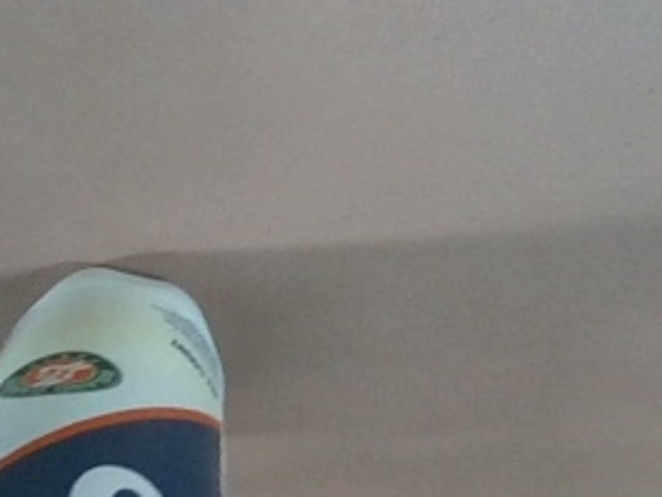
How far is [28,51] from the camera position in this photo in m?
0.311

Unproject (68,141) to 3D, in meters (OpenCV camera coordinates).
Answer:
(-0.087, -0.035, 0.323)

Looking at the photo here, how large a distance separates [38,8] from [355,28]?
0.100m

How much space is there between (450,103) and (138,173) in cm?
10.6

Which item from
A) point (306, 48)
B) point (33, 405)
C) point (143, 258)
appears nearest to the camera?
point (33, 405)

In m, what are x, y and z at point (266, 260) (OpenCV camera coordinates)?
(-0.023, 0.005, 0.342)

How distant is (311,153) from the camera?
0.330m

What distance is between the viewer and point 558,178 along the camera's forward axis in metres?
0.340

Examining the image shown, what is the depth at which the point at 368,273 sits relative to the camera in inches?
13.64

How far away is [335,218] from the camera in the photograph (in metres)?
0.339

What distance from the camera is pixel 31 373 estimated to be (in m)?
0.235

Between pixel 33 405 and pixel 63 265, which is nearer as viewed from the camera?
pixel 33 405

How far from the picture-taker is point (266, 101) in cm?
32.3

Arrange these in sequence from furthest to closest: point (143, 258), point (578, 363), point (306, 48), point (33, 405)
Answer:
1. point (578, 363)
2. point (143, 258)
3. point (306, 48)
4. point (33, 405)

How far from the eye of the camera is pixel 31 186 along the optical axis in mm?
327

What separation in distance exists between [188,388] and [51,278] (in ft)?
0.349

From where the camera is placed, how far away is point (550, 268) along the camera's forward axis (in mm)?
351

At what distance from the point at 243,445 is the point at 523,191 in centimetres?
14.1

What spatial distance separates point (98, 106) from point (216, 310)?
0.082 metres

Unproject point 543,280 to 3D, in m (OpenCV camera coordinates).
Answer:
(0.076, 0.012, 0.352)

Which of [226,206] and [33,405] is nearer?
[33,405]

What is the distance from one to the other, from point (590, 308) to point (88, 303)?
0.181 m
